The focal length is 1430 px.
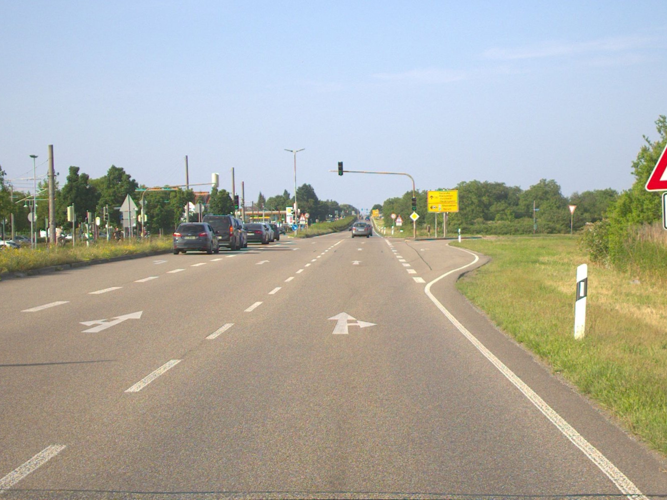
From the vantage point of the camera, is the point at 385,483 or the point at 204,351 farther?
the point at 204,351

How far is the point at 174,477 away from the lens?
8.42m

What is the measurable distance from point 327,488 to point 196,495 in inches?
29.3

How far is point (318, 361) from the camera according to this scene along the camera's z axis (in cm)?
1530

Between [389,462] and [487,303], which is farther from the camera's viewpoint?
[487,303]

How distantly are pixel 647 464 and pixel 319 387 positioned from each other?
4.51 metres

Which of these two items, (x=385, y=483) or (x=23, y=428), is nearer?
(x=385, y=483)

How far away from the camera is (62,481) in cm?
825

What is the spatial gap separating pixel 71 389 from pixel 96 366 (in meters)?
2.00

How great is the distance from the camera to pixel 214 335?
18.7m

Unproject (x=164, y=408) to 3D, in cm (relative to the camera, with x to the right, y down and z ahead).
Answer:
(-135, 126, 1143)

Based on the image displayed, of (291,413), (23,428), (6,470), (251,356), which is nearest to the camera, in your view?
(6,470)

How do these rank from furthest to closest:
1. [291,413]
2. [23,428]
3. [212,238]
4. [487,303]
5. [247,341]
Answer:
[212,238]
[487,303]
[247,341]
[291,413]
[23,428]

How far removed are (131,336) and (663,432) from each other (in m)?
10.1

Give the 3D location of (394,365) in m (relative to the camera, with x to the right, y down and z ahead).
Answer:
(0.65, 1.21, 15.09)

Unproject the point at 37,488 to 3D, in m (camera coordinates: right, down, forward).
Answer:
(-1.64, 1.31, 7.95)

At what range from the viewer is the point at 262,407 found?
461 inches

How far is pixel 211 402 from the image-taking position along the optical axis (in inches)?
466

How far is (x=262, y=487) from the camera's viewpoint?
8.13m

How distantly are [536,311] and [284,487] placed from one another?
46.0 ft

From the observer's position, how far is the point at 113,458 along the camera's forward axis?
910 centimetres

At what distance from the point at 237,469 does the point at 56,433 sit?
1.96 meters

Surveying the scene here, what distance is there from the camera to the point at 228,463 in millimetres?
8925
